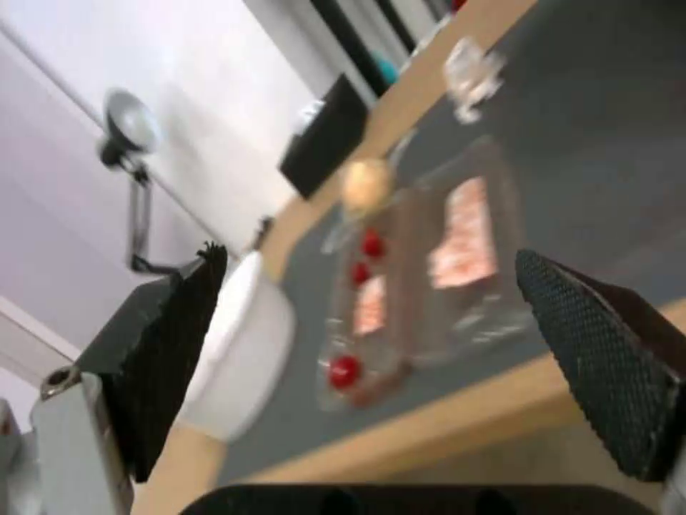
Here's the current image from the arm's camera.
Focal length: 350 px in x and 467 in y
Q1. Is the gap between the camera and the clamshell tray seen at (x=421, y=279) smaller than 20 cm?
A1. No

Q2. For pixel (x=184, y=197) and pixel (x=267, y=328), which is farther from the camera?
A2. Pixel (x=184, y=197)

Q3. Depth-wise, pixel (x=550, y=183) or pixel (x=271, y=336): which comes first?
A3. Pixel (x=550, y=183)

